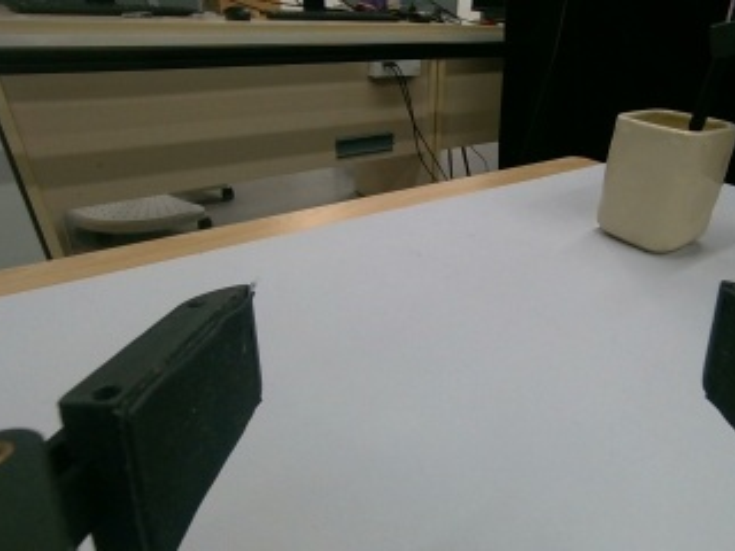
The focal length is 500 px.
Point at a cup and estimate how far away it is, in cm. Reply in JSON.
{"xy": [667, 161], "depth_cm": 39.9}
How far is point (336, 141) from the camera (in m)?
1.571
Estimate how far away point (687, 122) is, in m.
0.443
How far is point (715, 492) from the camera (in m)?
0.222
